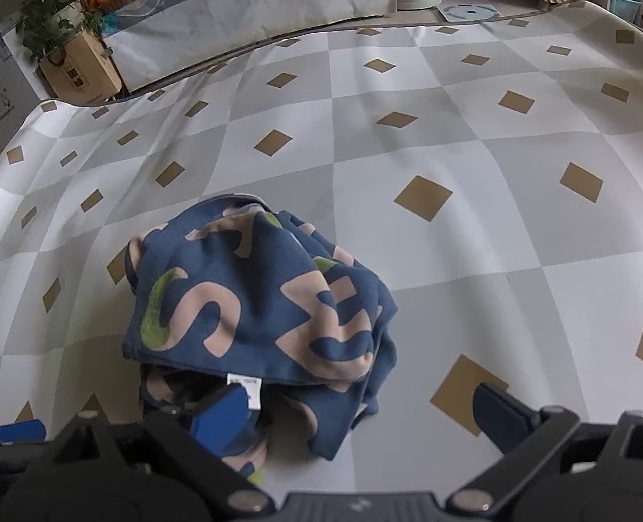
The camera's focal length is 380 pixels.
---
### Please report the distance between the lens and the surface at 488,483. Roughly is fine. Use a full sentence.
The z-distance from the camera to the surface at 488,483 is 55 millimetres.

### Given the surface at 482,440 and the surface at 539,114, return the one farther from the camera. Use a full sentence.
Ranking the surface at 482,440 and the surface at 539,114 by depth, the farther comes out as the surface at 539,114.

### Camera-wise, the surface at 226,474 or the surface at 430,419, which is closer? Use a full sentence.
Looking at the surface at 226,474 and the surface at 430,419, what sits nearer the lens is the surface at 226,474.

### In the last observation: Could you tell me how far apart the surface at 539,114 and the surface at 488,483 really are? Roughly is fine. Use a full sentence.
Measured point to point, the surface at 539,114 and the surface at 488,483 are 506 millimetres apart.

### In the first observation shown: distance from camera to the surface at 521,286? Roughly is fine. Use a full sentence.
The camera is separated from the surface at 521,286 by 277 millimetres.

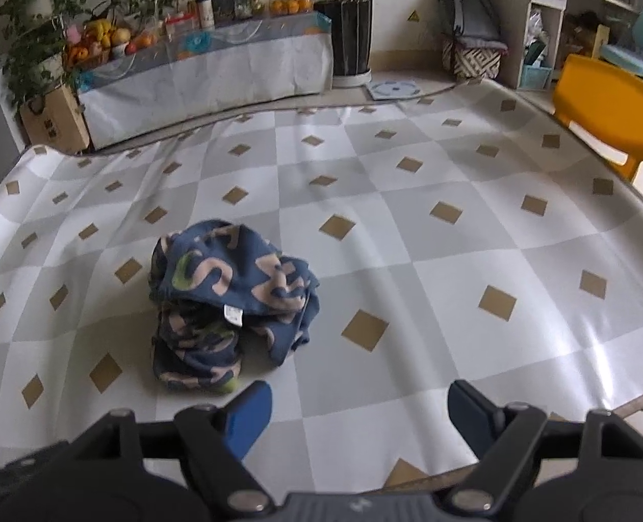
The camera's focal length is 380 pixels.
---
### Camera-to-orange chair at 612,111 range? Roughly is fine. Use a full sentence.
Measured from the camera, the orange chair at 612,111 is 601 millimetres away.

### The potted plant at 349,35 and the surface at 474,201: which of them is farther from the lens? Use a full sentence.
Looking at the potted plant at 349,35 and the surface at 474,201, the one further back is the potted plant at 349,35.

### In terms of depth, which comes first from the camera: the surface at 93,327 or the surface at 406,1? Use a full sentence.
When the surface at 93,327 and the surface at 406,1 are compared by distance to the camera, the closer is the surface at 93,327.

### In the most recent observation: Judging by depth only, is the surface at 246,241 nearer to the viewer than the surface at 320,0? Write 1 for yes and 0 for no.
1

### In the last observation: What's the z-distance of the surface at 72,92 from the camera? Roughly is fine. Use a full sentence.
The camera is separated from the surface at 72,92 by 1391 millimetres.

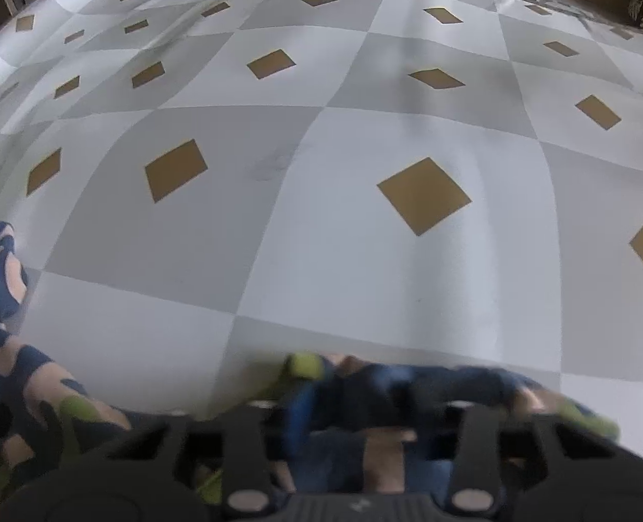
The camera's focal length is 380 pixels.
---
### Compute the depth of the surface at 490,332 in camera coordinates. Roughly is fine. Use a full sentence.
In camera coordinates, the surface at 490,332 has a depth of 175 millimetres.

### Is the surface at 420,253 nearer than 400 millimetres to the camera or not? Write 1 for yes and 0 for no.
1

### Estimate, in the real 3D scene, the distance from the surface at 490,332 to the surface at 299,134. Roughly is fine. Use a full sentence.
Taking depth into account, the surface at 490,332 and the surface at 299,134 are 186 millimetres apart.

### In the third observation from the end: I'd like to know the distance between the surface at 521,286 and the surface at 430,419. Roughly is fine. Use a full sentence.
Measured point to point, the surface at 521,286 and the surface at 430,419 are 131 millimetres apart.

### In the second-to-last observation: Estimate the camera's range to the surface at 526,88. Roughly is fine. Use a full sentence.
The distance from the camera to the surface at 526,88 comes out to 1801 millimetres.

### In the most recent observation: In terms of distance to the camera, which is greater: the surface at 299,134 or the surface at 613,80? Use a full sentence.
Of the surface at 299,134 and the surface at 613,80, the one farther from the camera is the surface at 613,80.

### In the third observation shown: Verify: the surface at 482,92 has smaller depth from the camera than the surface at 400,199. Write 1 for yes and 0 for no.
0

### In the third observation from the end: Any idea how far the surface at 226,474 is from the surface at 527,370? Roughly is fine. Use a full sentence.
In the real scene, the surface at 226,474 and the surface at 527,370 are separated by 245 millimetres, point to point.

